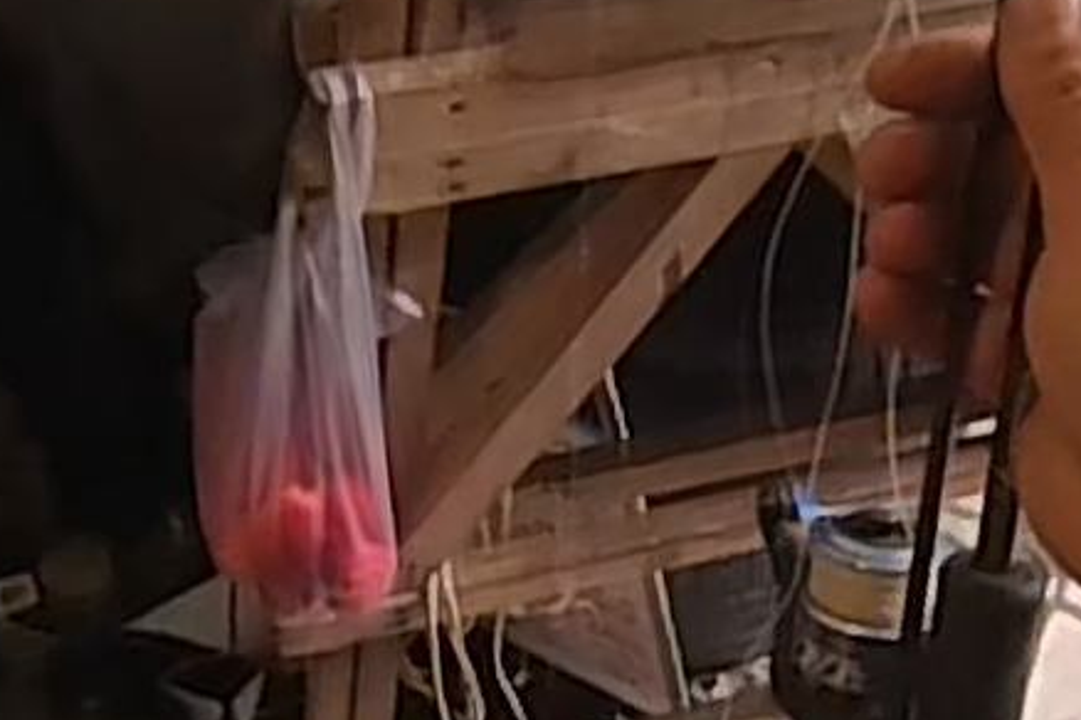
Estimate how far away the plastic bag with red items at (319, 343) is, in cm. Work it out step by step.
Opposite edges: (308, 75), (305, 619)
Physical size: about 30.6 cm
Apparent size = sqrt((308 - 305)^2 + (619 - 75)^2) = 544 px
Focal length: about 1730 px
Depth = focal length * physical size / apparent size = 1730 * 30.6 / 544 = 97.3 cm
